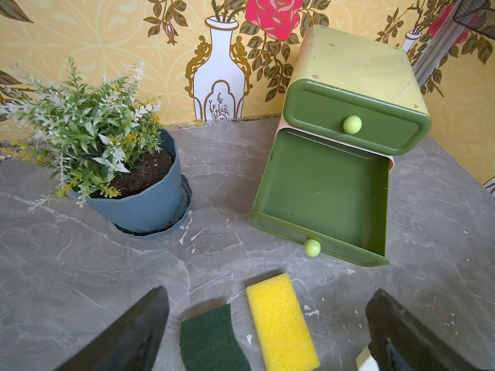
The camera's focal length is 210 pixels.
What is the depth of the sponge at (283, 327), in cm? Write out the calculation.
True size ≈ 6.8 cm
Edges: (258, 336), (304, 320)
Apparent size = sqrt((304 - 258)^2 + (336 - 320)^2) = 49 px
Distance from the camera = focal length * true size / apparent size = 210 * 6.8 / 49 = 29.1 cm
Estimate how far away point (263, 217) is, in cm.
27.6
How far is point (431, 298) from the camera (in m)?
0.365
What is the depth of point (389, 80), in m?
0.302
